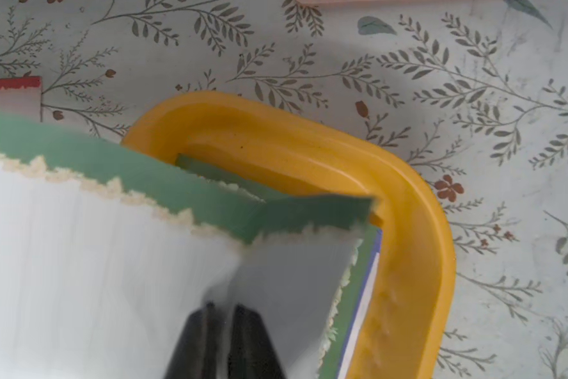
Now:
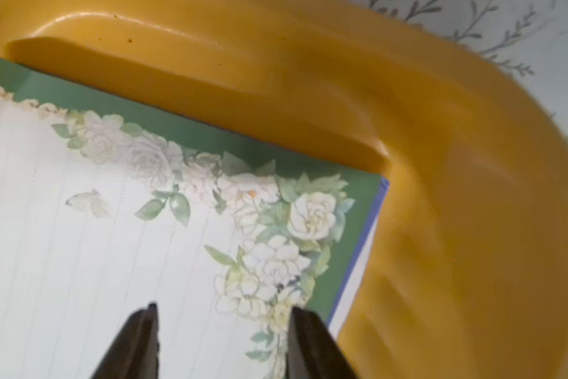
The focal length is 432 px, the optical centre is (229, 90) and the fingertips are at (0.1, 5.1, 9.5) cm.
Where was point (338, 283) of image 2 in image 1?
[357, 293]
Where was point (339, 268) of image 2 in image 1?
[357, 283]
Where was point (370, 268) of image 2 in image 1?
[376, 285]
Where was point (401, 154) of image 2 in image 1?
[387, 215]
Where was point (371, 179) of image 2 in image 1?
[371, 228]
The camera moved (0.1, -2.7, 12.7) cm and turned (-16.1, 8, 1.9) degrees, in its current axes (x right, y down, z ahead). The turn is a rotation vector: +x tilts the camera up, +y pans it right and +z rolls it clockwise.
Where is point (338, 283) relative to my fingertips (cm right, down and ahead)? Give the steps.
In image 1: (357, 293)
Lens distortion: small
Corrected for the turn = (357, 293) rotated by (16.1, -8, -1.9) degrees = (290, 152)
Parallax in y = 152 - 283 = -131 px
Pixels from centre = 152 - 90 = 62 px
Depth = (focal length * move down - pixels from centre * move ahead) / parallax = (432 * (-2.7) - 62 * 12.7) / (-131) = (-1166.4 - 787.4) / (-131) = -1953.8 / (-131) = 14.9 cm
Right of the camera: about 3.8 cm
Down from the camera: about 6.3 cm
From the fingertips = (right, down, depth) - fingertips = (3.8, 6.3, 14.9) - (0.1, 5.1, 9.5) = (3.7, 1.2, 5.4) cm
Between the fingers? no
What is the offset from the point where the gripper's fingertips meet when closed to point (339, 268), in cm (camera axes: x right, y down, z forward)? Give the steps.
In image 1: (357, 283)
Lens distortion: small
Corrected for the turn = (357, 283) rotated by (16.1, -8, -1.9) degrees = (290, 144)
Parallax in y = 144 - 268 = -124 px
Pixels from centre = 144 - 90 = 54 px
Depth = (focal length * move down - pixels from centre * move ahead) / parallax = (432 * (-2.7) - 54 * 12.7) / (-124) = (-1166.4 - 685.8) / (-124) = -1852.2 / (-124) = 14.9 cm
Right of the camera: about 3.8 cm
Down from the camera: about 5.8 cm
From the fingertips = (right, down, depth) - fingertips = (3.8, 5.8, 14.9) - (0.1, 5.1, 9.5) = (3.7, 0.7, 5.4) cm
Between the fingers? no
